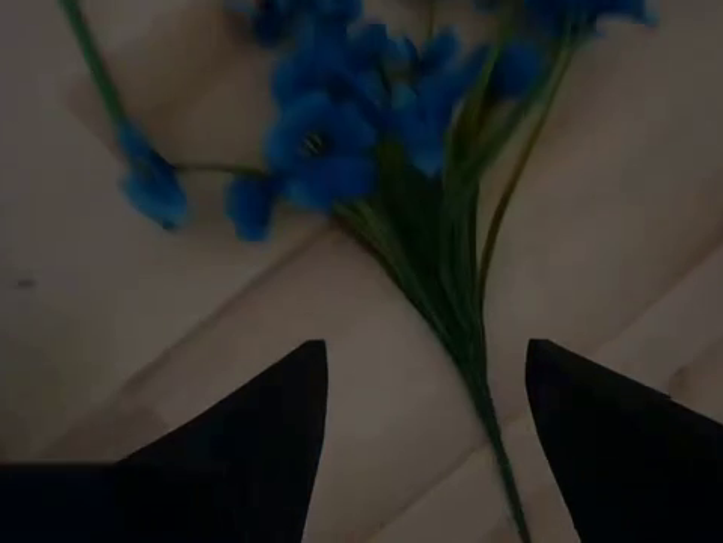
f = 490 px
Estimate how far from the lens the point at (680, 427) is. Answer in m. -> 0.063 meters
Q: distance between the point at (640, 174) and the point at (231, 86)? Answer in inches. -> 7.4 inches
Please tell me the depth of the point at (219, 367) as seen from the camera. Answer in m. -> 0.210 meters
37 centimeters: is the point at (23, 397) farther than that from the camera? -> no
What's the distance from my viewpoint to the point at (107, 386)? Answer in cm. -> 20.3 centimeters
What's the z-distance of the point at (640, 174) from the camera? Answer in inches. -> 9.0 inches
